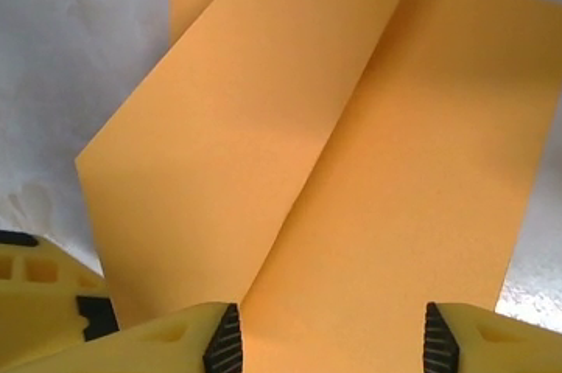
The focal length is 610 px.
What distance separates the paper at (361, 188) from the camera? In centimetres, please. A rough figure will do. 14
